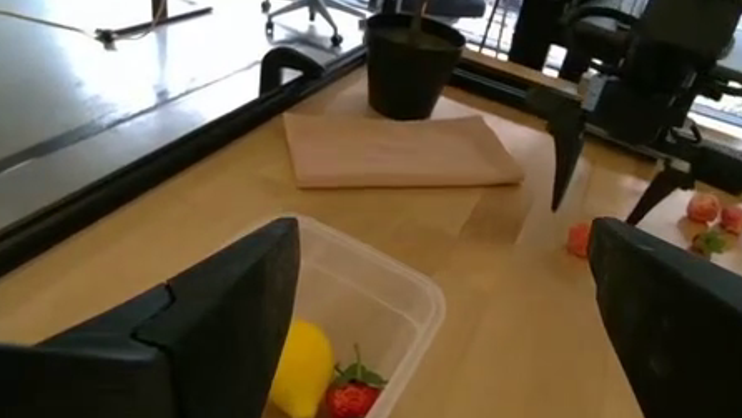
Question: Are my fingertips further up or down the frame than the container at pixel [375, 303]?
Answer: up

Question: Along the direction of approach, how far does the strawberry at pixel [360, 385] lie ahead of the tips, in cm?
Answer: approximately 13.5 centimeters

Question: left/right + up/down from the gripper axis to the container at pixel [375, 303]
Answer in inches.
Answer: 0.9 inches left and 5.3 inches down

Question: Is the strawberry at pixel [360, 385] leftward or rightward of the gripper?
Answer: left

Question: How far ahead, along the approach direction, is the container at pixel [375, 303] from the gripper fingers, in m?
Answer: approximately 0.168 meters

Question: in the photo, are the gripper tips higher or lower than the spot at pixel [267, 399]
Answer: higher

